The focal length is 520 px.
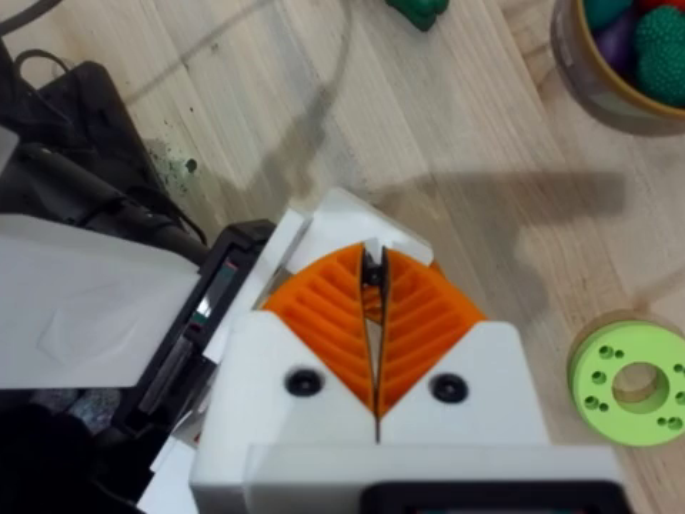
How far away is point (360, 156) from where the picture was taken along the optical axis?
15.53 inches

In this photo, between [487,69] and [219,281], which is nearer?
[219,281]

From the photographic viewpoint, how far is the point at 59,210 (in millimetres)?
233

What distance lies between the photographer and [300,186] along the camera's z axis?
406mm

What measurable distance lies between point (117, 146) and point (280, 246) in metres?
0.275

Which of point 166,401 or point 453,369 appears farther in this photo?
point 166,401

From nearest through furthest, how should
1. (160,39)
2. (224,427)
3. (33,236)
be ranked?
(224,427)
(33,236)
(160,39)

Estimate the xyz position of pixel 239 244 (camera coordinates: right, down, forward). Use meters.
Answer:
(-0.042, -0.005, 0.213)

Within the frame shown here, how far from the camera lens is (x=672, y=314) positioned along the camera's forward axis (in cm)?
37.0

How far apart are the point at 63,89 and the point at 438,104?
29.5cm

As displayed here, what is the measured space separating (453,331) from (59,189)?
7.44 inches

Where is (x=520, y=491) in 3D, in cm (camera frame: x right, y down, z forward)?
(3.1, 4.0, 8.9)

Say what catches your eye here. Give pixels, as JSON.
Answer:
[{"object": "bucket", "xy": [602, 92]}, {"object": "lime-green ring", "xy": [638, 381]}]

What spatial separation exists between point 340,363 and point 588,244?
1.010ft

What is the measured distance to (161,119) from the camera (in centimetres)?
41.9

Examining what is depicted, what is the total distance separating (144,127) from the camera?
0.423m

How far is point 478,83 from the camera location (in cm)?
37.2

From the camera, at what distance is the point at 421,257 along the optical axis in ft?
0.688
